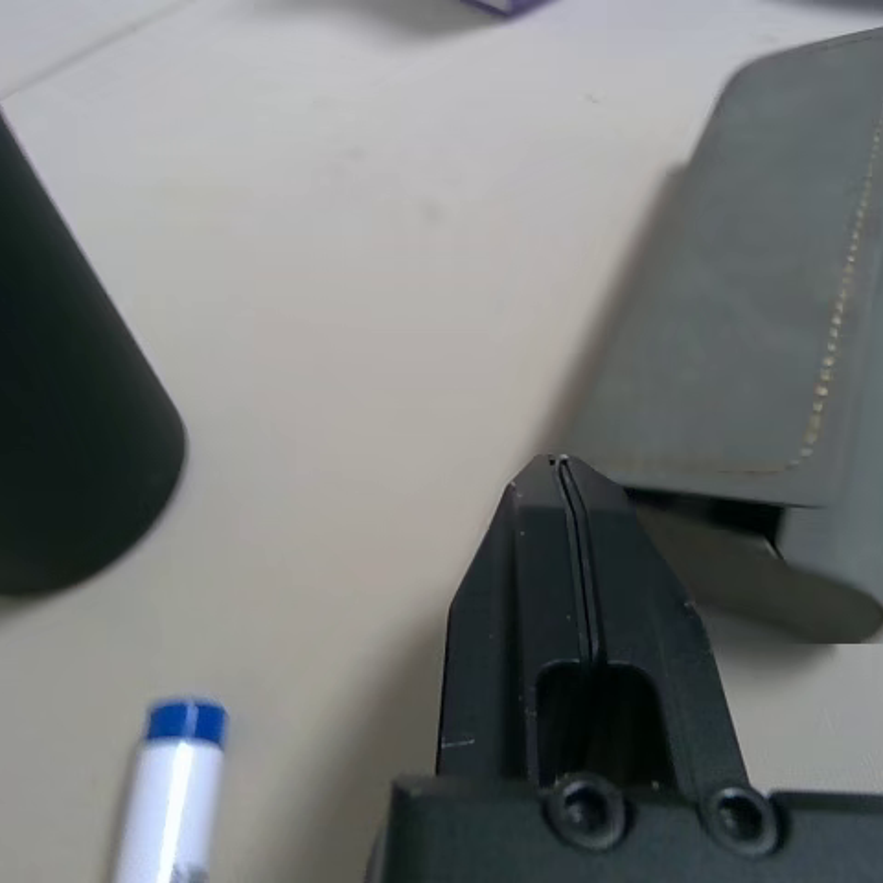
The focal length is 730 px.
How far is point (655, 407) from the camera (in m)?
0.148
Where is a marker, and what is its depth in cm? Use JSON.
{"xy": [181, 755], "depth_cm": 12.5}
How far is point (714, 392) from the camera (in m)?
0.145
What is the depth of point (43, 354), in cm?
12.3
